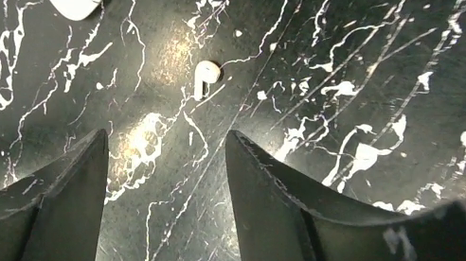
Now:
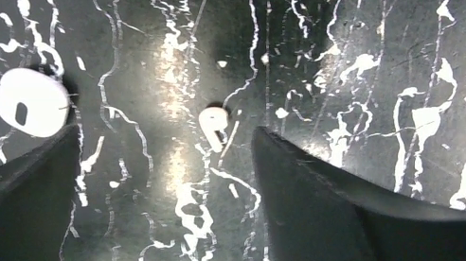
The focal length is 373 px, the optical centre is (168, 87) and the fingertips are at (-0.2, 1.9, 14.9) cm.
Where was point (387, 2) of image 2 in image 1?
[388, 50]
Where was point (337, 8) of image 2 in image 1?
[348, 35]
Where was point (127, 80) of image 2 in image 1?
[156, 8]
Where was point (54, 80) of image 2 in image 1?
out of view
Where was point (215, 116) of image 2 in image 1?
[210, 69]
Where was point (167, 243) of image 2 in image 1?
[114, 154]
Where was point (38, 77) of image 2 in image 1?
out of view
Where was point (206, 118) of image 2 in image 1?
[202, 68]
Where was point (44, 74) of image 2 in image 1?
out of view
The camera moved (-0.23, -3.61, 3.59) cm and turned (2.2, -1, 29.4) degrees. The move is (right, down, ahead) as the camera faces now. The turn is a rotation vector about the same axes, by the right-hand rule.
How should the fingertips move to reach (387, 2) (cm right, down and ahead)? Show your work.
Match in image 1: (388, 50)
Lens distortion: small
Corrected for the turn = (388, 50) rotated by (-2.2, 1, -29.4) degrees = (351, -41)
Shift in y = -41 − 2 = -43 px
Pixels from centre = -41 − 87 = -128 px
Depth = (focal length × move down − pixels from centre × move ahead) / shift = (373 × (-3.61) − (-128) × 3.59) / (-43) = (-1346.53 − (-459.52)) / (-43) = -887.01 / (-43) = 20.6 cm
Right of the camera ≈ 12.2 cm
Down from the camera ≈ -4.8 cm
From the fingertips = (right, down, depth) − fingertips = (12.2, -4.8, 20.6) − (-0.2, 1.9, 14.9) = (12.4, -6.7, 5.7) cm
Between the fingers? no
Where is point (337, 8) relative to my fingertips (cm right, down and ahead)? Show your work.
Match in image 1: (348, 35)
Lens distortion: small
Corrected for the turn = (348, 35) rotated by (-2.2, 1, -29.4) degrees = (309, -34)
Shift in y = -34 − 8 = -42 px
Pixels from centre = -34 − 87 = -121 px
Depth = (focal length × move down − pixels from centre × move ahead) / shift = (373 × (-3.61) − (-121) × 3.59) / (-42) = (-1346.53 − (-434.39)) / (-42) = -912.14 / (-42) = 21.7 cm
Right of the camera = (x − centre x) × depth / focal length = (337 − 168) × 21.7 / 373 = 9.8 cm
Down from the camera = (y − centre y) × depth / focal length = (8 − 87) × 21.7 / 373 = -4.6 cm
From the fingertips = (right, down, depth) − fingertips = (9.8, -4.6, 21.7) − (-0.2, 1.9, 14.9) = (10.0, -6.5, 6.8) cm
Between the fingers? no
